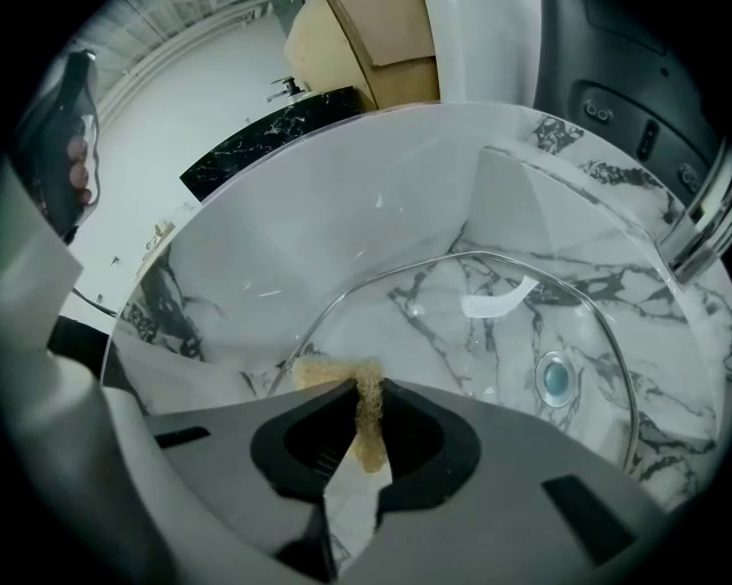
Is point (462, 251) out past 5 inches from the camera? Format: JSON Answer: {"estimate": true}
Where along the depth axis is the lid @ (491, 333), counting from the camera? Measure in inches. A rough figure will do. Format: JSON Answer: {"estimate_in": 6}
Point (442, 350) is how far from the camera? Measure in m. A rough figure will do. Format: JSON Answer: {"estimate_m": 0.16}
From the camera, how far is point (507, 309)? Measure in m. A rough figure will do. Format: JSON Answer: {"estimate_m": 0.16}
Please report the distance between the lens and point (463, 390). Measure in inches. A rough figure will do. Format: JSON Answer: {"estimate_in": 5}
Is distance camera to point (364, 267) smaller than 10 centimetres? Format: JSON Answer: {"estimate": false}
